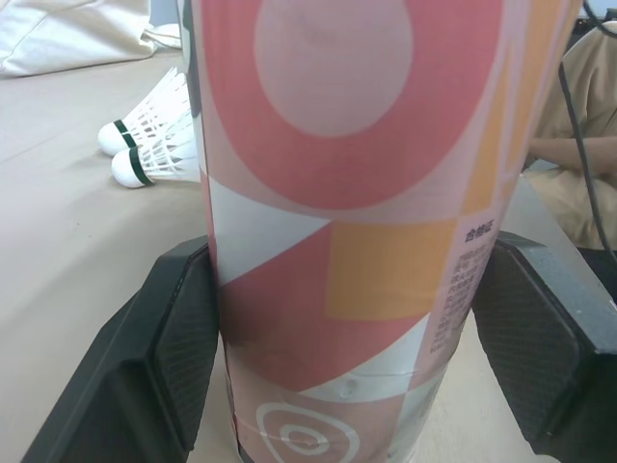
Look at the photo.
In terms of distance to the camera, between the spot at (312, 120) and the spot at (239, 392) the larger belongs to the spot at (239, 392).
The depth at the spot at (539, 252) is 0.071m.
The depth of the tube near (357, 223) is 0.056m.
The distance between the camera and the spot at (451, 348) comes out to 0.076m.
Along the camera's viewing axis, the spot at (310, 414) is 0.074m out.
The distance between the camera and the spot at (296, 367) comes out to 0.069m.
